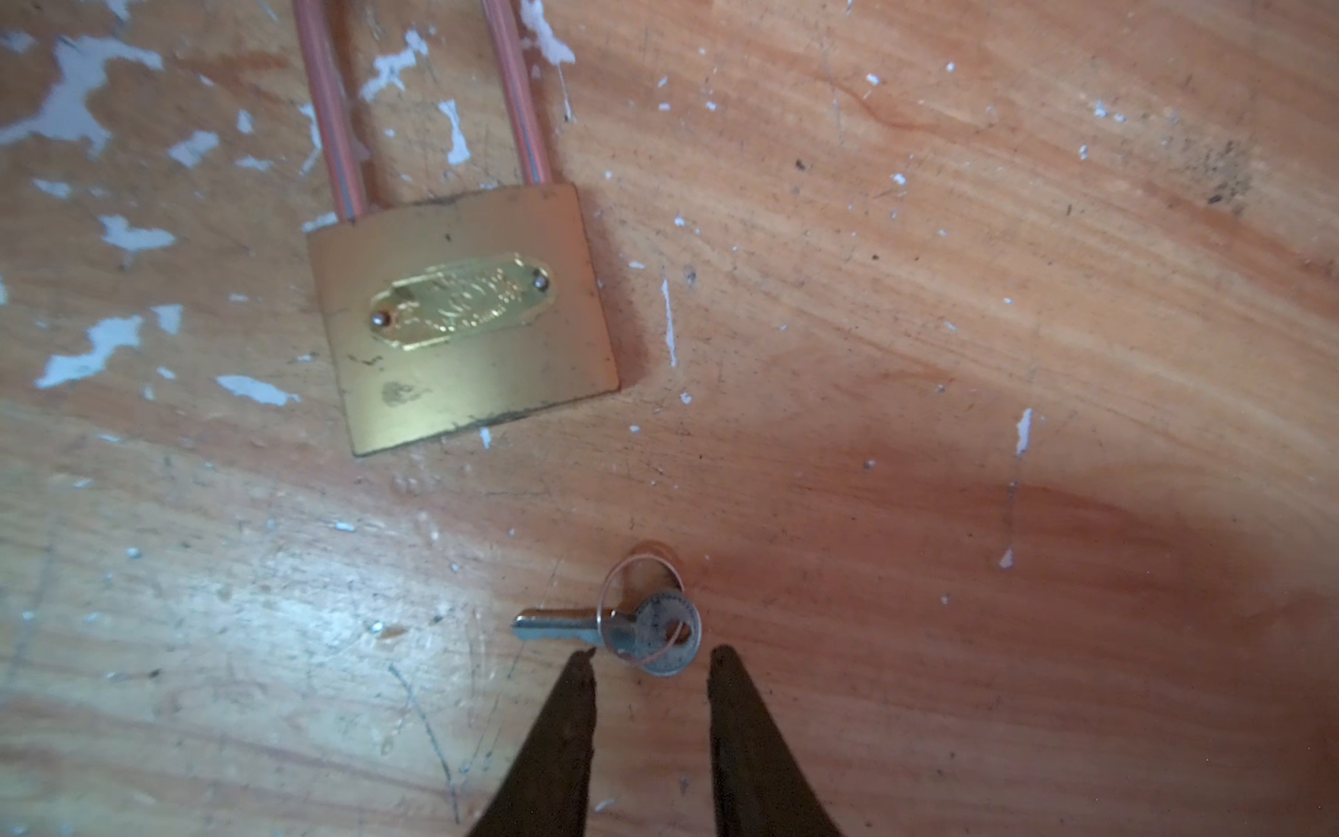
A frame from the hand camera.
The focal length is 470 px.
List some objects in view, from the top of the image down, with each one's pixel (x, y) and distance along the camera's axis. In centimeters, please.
brass padlock: [467, 310], 9.7 cm
silver key: [644, 635], 11.2 cm

